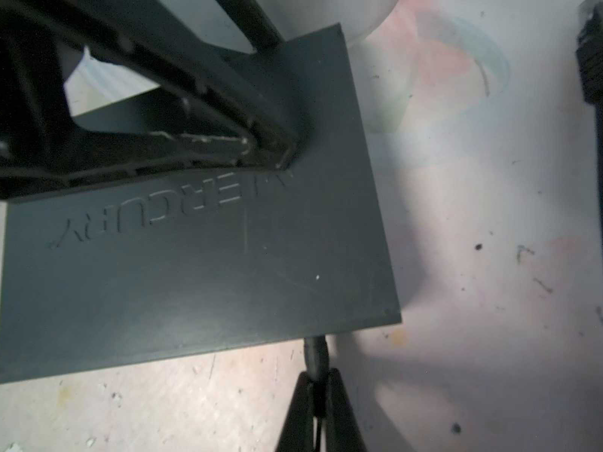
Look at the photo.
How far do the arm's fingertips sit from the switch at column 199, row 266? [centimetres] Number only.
5.8

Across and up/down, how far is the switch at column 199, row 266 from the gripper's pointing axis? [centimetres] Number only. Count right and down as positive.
-4.1, -3.7

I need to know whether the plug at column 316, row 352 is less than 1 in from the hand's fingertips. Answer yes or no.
Yes.

